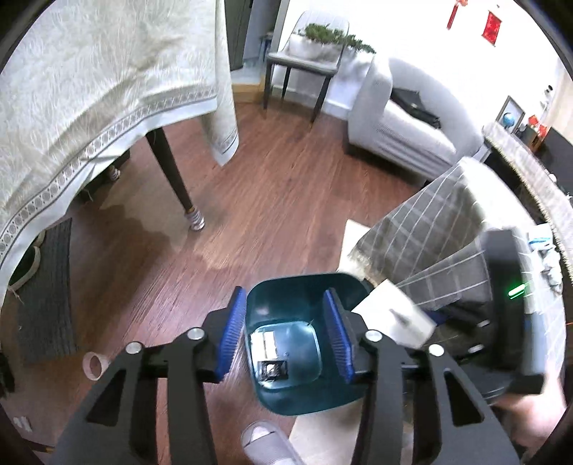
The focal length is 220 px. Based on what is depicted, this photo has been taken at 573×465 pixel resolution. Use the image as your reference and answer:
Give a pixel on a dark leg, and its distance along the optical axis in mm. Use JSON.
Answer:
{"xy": [176, 179], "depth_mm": 515}

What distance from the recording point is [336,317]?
0.303 ft

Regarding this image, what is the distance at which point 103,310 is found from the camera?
47.1 centimetres

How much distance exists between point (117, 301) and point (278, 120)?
1305 millimetres

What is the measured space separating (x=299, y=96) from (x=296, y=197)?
1.101 m

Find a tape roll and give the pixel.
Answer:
(95, 365)

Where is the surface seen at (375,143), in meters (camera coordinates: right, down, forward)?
(0.475, -0.492, 1.008)

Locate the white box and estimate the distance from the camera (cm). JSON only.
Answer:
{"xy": [392, 317], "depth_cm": 18.0}

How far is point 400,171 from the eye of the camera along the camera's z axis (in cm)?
120.8

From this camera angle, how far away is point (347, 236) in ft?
2.674

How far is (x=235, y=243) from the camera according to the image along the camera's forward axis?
2.318ft

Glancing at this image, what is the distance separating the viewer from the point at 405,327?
0.172 m

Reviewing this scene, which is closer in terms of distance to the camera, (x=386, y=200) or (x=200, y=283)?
(x=200, y=283)

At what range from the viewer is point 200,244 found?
678 millimetres

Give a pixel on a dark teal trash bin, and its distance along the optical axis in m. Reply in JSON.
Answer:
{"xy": [297, 293], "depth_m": 0.449}

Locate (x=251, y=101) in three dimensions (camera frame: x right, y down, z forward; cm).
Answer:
(-24.2, -98.0, 135.8)

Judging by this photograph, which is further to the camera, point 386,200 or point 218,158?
point 386,200

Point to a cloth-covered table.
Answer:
[90,89]

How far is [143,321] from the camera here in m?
0.499

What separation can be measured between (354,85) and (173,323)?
1748mm

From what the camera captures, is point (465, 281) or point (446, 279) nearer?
point (465, 281)

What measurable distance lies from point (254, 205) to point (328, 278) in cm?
50.6
